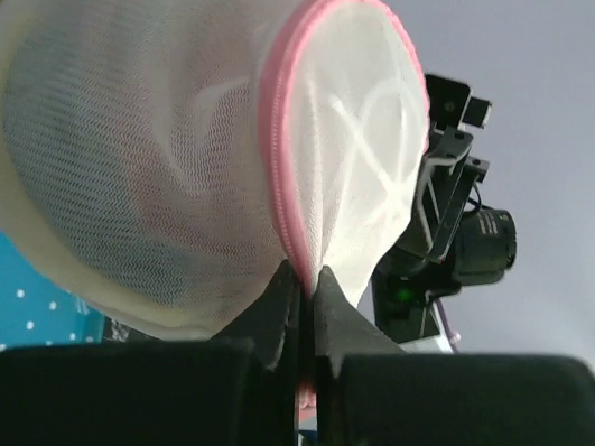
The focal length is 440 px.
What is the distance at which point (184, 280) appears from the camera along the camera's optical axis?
0.150 meters

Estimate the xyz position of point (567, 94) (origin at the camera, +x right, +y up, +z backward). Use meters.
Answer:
(0.497, 0.236, -0.773)

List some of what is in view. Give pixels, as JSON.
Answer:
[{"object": "mesh bag", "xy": [157, 142]}]

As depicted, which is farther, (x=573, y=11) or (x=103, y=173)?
(x=573, y=11)

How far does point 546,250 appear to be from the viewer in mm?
880

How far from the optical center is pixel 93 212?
5.67 inches

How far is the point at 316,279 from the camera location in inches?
4.86

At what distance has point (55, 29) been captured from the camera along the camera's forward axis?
143 mm

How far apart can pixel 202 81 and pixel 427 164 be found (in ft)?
0.510

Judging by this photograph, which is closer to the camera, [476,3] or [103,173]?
[103,173]

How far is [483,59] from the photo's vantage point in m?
0.759

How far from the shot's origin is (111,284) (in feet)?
0.500

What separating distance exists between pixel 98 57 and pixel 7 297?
32.1 cm

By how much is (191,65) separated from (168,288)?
74 mm

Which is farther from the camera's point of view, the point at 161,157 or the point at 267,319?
the point at 161,157

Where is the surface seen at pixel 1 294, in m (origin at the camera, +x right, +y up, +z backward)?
(-0.246, -0.059, -0.371)

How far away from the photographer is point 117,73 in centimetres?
13.8
